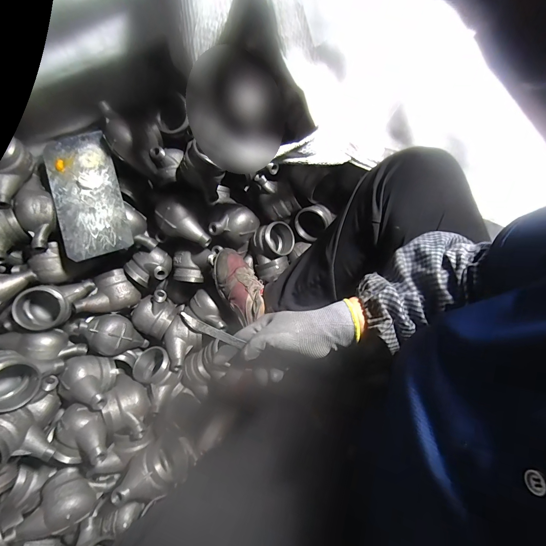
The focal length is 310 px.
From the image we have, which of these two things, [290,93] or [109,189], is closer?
[290,93]

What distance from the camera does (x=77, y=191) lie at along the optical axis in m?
0.559

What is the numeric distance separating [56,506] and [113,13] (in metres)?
0.762

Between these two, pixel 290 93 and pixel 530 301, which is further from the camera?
pixel 290 93

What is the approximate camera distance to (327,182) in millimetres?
633

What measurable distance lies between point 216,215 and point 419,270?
420 mm

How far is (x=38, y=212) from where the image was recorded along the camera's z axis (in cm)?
53.6

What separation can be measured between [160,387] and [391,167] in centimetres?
58.0

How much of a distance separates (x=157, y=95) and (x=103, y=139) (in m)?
0.137

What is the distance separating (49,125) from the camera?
0.573 m

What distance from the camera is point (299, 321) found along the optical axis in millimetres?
358

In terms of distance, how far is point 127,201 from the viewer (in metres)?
0.597

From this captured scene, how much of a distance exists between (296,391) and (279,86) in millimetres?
520

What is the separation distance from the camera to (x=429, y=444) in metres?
0.213

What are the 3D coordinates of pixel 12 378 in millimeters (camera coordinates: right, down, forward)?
(-446, 181, 522)

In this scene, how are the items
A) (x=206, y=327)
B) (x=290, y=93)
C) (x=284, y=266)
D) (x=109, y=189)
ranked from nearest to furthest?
(x=206, y=327)
(x=290, y=93)
(x=109, y=189)
(x=284, y=266)

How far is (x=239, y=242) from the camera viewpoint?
0.639 meters

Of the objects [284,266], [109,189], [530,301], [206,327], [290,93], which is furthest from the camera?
[284,266]

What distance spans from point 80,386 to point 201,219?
38.4 centimetres

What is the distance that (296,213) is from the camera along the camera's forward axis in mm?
664

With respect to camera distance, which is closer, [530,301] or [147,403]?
[530,301]

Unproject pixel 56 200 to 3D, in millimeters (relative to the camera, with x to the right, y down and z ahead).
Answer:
(-394, -131, 556)

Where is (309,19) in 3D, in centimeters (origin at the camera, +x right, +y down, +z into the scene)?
(6.2, -42.9, 51.6)
